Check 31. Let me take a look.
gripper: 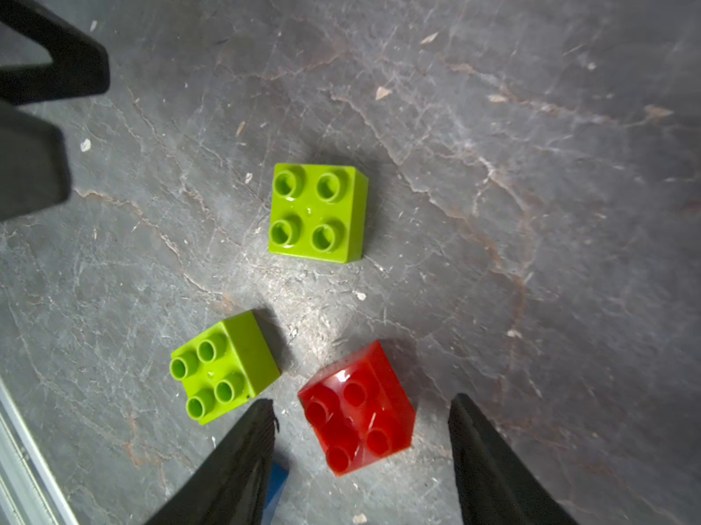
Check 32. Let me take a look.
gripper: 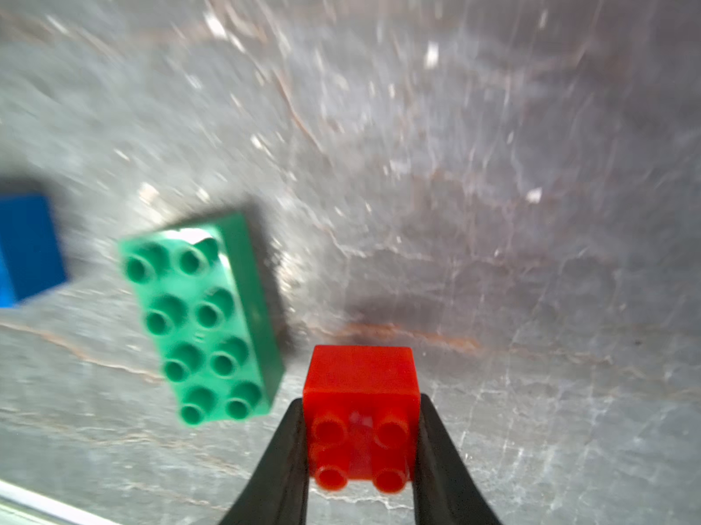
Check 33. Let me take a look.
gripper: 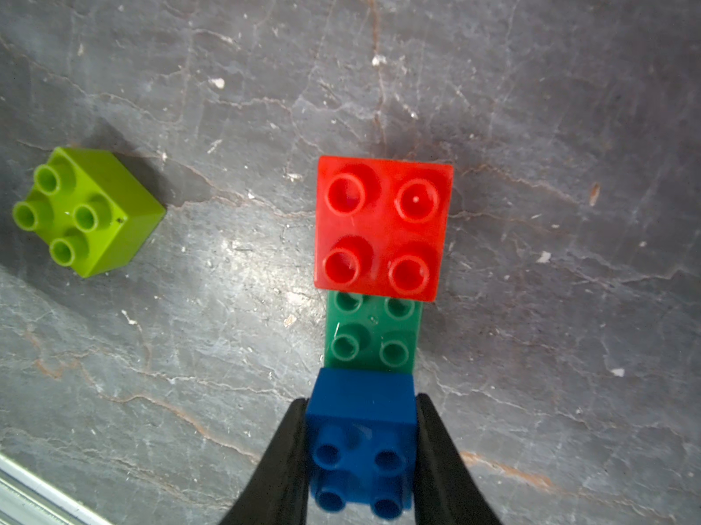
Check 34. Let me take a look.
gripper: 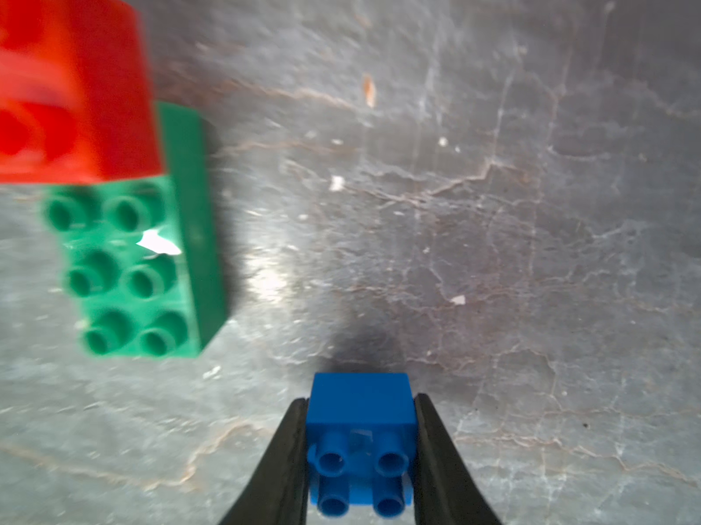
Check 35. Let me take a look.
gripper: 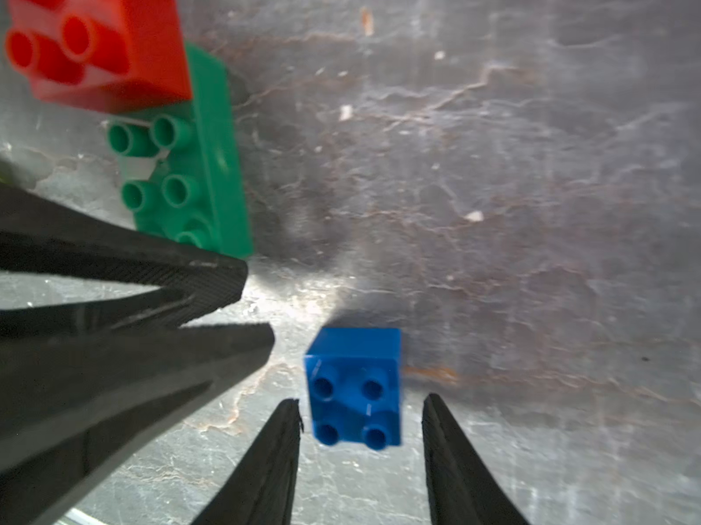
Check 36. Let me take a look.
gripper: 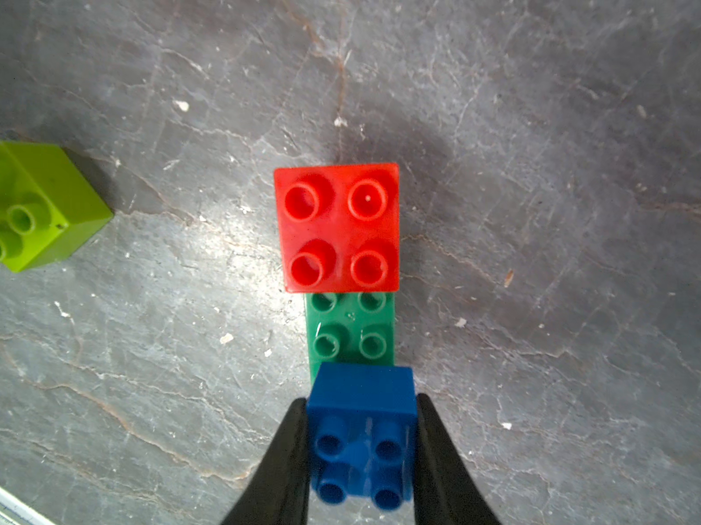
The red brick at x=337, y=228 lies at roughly 0.08m from the camera.
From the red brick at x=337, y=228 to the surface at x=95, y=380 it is 0.15m.
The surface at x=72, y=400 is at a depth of 0.15m.
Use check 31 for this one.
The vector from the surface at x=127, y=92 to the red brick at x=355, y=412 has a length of 0.18m.
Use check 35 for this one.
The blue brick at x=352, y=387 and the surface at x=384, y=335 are 0.02m apart.
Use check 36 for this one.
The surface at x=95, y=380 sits 0.14m from the camera.
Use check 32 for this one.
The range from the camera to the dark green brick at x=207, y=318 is 0.09m.
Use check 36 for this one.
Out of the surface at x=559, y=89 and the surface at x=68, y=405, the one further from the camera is the surface at x=68, y=405.
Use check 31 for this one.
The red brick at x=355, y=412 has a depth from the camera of 0.10m.
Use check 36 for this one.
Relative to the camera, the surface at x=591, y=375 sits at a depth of 0.12m.
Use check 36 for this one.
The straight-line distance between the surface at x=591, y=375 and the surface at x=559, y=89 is 0.11m.
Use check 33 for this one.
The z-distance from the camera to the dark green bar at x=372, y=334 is 0.10m.
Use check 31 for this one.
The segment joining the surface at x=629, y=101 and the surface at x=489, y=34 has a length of 0.05m.
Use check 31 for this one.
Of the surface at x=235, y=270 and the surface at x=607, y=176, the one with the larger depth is the surface at x=235, y=270.
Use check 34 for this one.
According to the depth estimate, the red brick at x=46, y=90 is 0.05m from the camera.
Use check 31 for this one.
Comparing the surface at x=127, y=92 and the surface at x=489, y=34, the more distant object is the surface at x=127, y=92.
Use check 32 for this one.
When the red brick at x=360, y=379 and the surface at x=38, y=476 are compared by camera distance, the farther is the surface at x=38, y=476.
